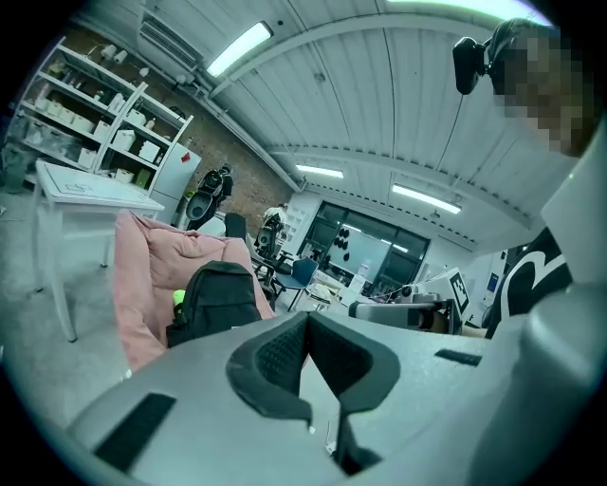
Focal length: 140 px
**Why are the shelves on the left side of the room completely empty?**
The shelves are not empty; they hold numerous boxes and other items.

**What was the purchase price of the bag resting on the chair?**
The photo does not show that.

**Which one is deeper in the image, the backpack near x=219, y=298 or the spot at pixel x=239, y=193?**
The spot at pixel x=239, y=193.

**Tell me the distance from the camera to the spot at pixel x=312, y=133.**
Roughly 2.46 m.

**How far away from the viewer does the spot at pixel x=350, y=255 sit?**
Roughly 4.36 m.

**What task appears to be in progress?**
The task is unclear, but a gripper seems to be held or positioned in a workshop-like room with its jaws near no particular object.

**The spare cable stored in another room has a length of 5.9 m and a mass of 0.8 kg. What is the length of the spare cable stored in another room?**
5.9 m

